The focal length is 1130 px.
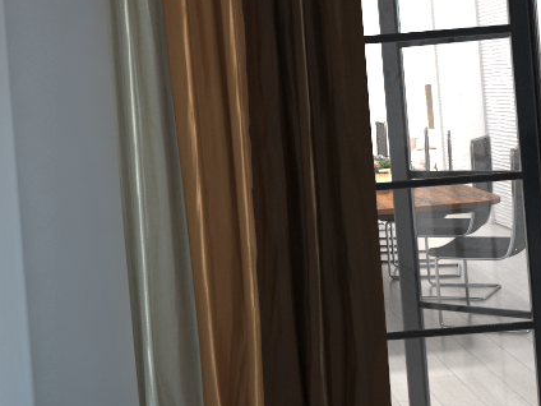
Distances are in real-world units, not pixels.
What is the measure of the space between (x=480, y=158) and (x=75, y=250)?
1.44m

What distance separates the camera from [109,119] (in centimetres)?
369

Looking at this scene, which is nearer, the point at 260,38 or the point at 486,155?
the point at 260,38

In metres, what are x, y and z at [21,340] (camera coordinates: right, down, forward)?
(-0.78, 0.43, 3.52)

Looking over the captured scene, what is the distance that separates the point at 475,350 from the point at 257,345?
0.89 meters

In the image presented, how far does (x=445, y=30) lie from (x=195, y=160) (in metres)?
1.04

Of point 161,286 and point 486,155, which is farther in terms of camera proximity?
point 486,155

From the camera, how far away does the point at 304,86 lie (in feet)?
11.7

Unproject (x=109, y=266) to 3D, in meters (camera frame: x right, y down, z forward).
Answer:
(-0.53, 0.21, 3.74)

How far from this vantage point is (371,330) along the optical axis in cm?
362

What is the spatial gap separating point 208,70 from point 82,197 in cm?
59

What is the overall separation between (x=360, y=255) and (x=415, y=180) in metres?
0.53

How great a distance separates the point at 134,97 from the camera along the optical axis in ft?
11.8

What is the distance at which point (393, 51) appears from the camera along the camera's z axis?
398 cm

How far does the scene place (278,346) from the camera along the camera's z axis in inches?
146

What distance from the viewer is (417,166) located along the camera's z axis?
158 inches

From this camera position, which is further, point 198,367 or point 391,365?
point 391,365

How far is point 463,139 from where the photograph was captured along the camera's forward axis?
13.2 ft

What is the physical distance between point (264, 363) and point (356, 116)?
844mm

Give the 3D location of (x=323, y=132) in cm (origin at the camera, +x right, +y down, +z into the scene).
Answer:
(17, -23, 365)

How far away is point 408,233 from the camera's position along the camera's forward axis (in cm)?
404
